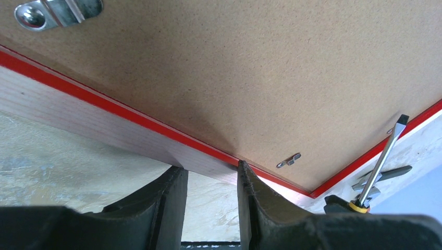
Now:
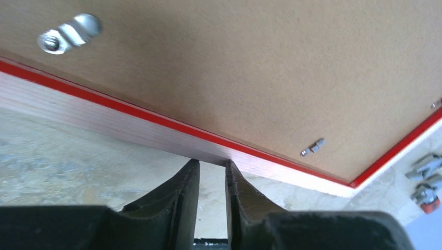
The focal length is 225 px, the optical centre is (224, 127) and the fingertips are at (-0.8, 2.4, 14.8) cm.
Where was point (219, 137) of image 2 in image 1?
[207, 145]
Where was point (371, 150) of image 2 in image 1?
[334, 165]
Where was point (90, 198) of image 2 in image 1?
[41, 199]
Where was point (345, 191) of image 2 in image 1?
[305, 200]
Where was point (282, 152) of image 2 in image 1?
[261, 163]
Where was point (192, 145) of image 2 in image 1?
[179, 153]
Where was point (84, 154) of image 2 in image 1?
[43, 149]
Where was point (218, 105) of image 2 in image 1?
[213, 114]
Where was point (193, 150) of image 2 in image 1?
[179, 158]
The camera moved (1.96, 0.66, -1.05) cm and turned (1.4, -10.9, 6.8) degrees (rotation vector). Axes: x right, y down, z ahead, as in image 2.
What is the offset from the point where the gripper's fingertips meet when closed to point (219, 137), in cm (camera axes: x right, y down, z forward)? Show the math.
In image 1: (207, 145)
Lens distortion: small
Without the rotation = (207, 145) rotated by (-1.4, 10.9, -6.8) degrees = (252, 150)
Parallax in x = 252 - 219 = 33 px
Pixels from centre = 252 - 224 = 28 px
Depth = (focal length * move right - pixels from centre * move ahead) / parallax = (225 * 1.96 - 28 * (-1.05)) / 33 = (441 - (-29.4)) / 33 = 470.4 / 33 = 14.3 cm
Right of the camera = (x - centre x) * depth / focal length = (219 - 224) * 14.3 / 225 = -0.3 cm
Down from the camera = (y - centre y) * depth / focal length = (137 - 127) * 14.3 / 225 = 0.6 cm
Offset = (right, down, depth) - fingertips = (-0.3, 0.6, 14.3) - (-0.8, 2.4, 14.8) = (0.5, -1.8, -0.5) cm
Would the fingertips close on that exact spot? maybe
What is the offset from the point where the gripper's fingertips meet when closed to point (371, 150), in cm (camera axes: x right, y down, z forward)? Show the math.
In image 1: (334, 165)
Lens distortion: small
Without the rotation = (334, 165) rotated by (-1.4, 10.9, -6.8) degrees = (399, 158)
Parallax in x = 399 - 371 = 28 px
Pixels from centre = 399 - 224 = 175 px
Depth = (focal length * move right - pixels from centre * move ahead) / parallax = (225 * 1.96 - 175 * (-1.05)) / 28 = (441 - (-183.75)) / 28 = 624.75 / 28 = 22.3 cm
Right of the camera: about 14.8 cm
Down from the camera: about 2.4 cm
Offset = (right, down, depth) - fingertips = (14.8, 2.4, 22.3) - (-0.8, 2.4, 14.8) = (15.6, 0.0, 7.5) cm
Would the fingertips close on that exact spot? no
